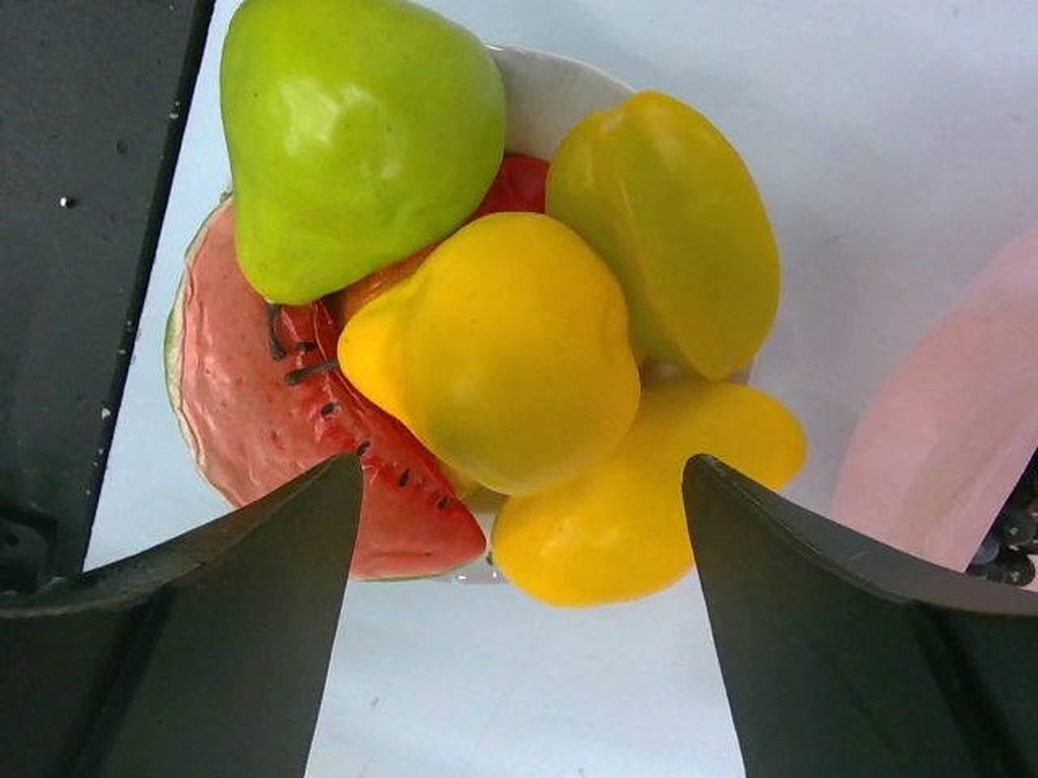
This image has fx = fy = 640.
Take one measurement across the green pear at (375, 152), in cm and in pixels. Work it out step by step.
Real size ≈ 7.0 cm
Opposite edges: (229, 152), (503, 152)
Size in pixels = 503 - 229 = 274 px
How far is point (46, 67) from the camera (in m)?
0.226
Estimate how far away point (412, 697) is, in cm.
35.6
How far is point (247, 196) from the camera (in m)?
0.163
